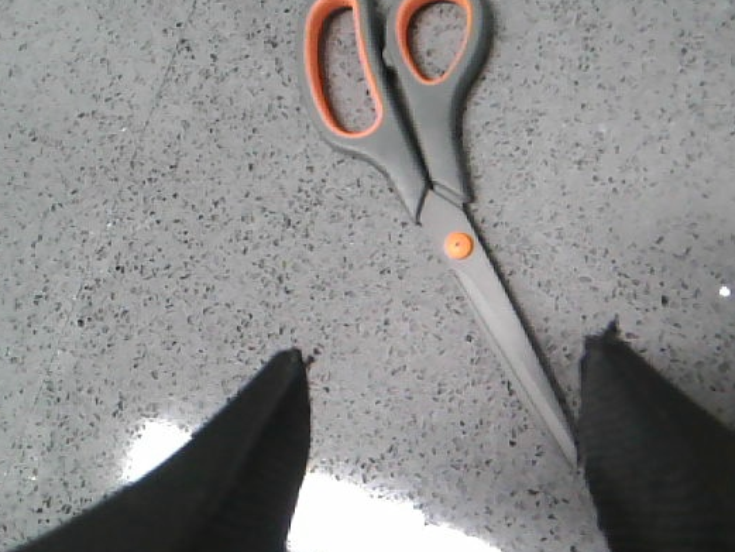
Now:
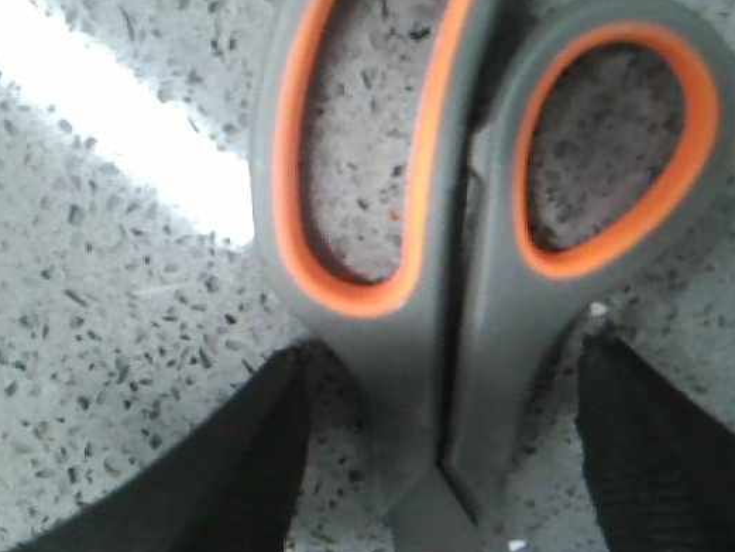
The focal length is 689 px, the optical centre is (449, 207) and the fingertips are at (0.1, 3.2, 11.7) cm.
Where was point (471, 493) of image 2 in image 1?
[451, 190]
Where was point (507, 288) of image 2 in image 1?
[418, 95]
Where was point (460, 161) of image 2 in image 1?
[382, 66]
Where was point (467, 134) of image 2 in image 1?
[381, 56]
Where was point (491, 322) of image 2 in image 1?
[418, 111]
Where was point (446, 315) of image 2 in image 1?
[403, 123]
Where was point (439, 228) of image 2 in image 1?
[384, 90]
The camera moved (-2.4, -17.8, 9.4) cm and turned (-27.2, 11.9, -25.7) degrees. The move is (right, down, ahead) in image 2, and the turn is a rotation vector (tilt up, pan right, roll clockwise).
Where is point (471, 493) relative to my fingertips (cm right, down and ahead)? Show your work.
Same point in image 1: (451, 190)
Lens distortion: small
Corrected for the turn = (451, 190) rotated by (27.2, -11.9, 25.7) degrees = (389, -194)
Disparity in y = -194 - 493 = -687 px
Pixels from centre = -194 - 207 = -401 px
Depth = (focal length * move down - pixels from centre * move ahead) / disparity = (689 * (-17.8) - (-401) * 9.4) / (-687) = (-12264.2 - (-3769.4)) / (-687) = -8494.8 / (-687) = 12.4 cm
Right of the camera = (x - centre x) * depth / focal length = (471 - 449) * 12.4 / 689 = 0.4 cm
Down from the camera = (y - centre y) * depth / focal length = (493 - 207) * 12.4 / 689 = 5.1 cm
From the fingertips = (right, down, depth) - fingertips = (0.4, 5.1, 12.4) - (0.1, 3.2, 11.7) = (0.3, 1.9, 0.7) cm
Between the fingers? no
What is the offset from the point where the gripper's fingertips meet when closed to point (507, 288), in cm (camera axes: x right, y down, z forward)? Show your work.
Same point in image 1: (418, 95)
Lens distortion: small
Corrected for the turn = (418, 95) rotated by (27.2, -11.9, 25.7) degrees = (402, -339)
Disparity in y = -339 - 288 = -627 px
Pixels from centre = -339 - 207 = -546 px
Depth = (focal length * move down - pixels from centre * move ahead) / disparity = (689 * (-17.8) - (-546) * 9.4) / (-627) = (-12264.2 - (-5132.4)) / (-627) = -7131.8 / (-627) = 11.4 cm
Right of the camera = (x - centre x) * depth / focal length = (507 - 449) * 11.4 / 689 = 1.0 cm
Down from the camera = (y - centre y) * depth / focal length = (288 - 207) * 11.4 / 689 = 1.3 cm
From the fingertips = (right, down, depth) - fingertips = (1.0, 1.3, 11.4) - (0.1, 3.2, 11.7) = (0.9, -1.9, -0.3) cm
Between the fingers? no
